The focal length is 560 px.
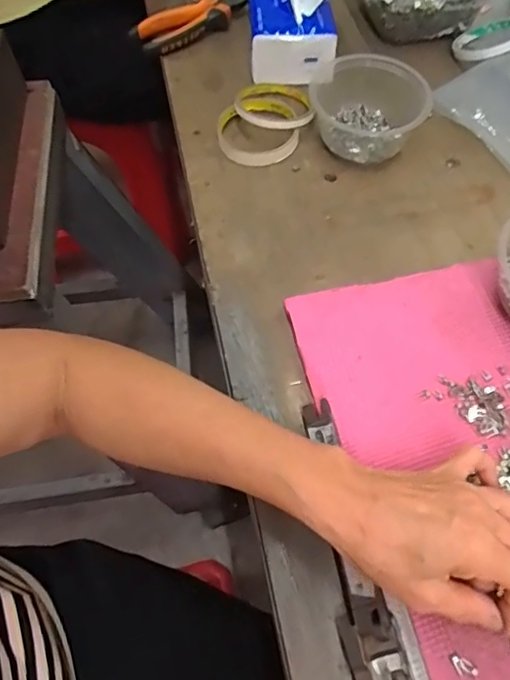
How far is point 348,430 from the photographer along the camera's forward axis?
40.8cm

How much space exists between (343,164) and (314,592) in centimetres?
37.8

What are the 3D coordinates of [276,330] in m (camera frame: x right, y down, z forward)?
(0.018, -0.009, 0.463)

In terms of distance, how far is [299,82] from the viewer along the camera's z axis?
0.59 metres

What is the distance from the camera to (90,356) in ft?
1.22

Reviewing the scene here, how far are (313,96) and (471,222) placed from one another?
194mm

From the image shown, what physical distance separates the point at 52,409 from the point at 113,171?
2.818ft

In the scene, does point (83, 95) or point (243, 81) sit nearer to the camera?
point (243, 81)

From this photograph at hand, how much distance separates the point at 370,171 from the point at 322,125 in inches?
2.64

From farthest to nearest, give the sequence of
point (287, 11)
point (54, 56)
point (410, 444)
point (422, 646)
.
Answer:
point (54, 56)
point (287, 11)
point (410, 444)
point (422, 646)

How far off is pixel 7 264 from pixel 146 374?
0.843 ft

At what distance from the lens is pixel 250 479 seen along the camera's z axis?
0.34m

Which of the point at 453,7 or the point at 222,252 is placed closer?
the point at 222,252

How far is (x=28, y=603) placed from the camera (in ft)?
1.49

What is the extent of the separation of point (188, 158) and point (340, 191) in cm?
15.5

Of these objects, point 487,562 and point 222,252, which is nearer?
point 487,562

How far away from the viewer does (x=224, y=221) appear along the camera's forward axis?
514 millimetres

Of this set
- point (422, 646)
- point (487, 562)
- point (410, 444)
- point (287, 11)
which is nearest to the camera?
point (487, 562)

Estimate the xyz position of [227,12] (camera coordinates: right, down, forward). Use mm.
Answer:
(-34, -394, 637)

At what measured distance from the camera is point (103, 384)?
0.36 m

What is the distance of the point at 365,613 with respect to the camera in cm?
35.0

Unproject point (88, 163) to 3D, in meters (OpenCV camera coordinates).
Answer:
(-0.233, -0.248, 0.774)

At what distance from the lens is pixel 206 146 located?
1.810 feet
